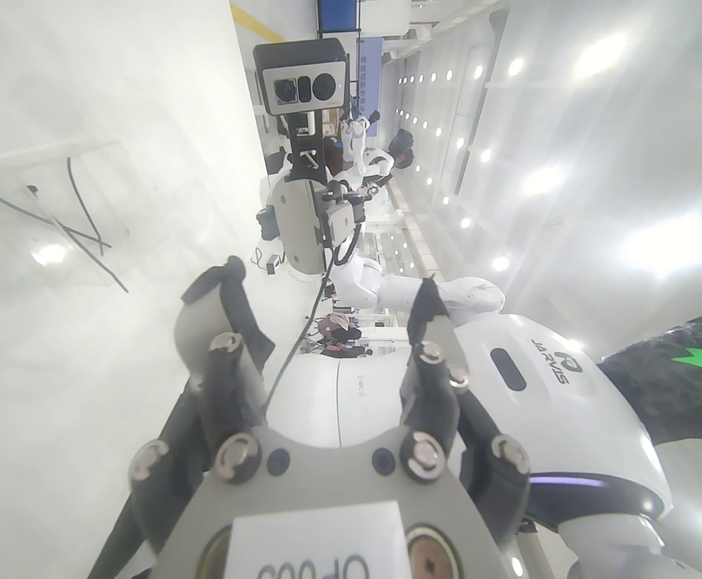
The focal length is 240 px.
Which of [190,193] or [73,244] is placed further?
[190,193]

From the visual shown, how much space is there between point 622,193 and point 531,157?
136.0 centimetres

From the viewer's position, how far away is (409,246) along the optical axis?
5.926 meters

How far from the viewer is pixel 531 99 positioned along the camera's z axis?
378.9cm

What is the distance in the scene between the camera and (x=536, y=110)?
3.745m

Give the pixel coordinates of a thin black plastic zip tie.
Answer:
(89, 208)

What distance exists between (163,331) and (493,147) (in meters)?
5.792

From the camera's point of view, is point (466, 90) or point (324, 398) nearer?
point (324, 398)

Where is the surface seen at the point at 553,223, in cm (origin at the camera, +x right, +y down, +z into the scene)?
(326.6, -97.2, 370.8)

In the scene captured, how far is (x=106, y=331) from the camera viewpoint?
24.4 cm

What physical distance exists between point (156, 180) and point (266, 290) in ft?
7.506

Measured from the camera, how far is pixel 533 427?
31.2 centimetres

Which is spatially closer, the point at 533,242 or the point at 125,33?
the point at 125,33

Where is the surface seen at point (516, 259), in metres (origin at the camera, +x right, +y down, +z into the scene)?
(3.114, -0.487, 4.262)

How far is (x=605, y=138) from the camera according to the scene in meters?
3.039

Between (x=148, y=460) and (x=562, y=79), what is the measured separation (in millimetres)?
5441

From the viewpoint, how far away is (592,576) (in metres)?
0.285

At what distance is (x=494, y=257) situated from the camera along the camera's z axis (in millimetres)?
4660
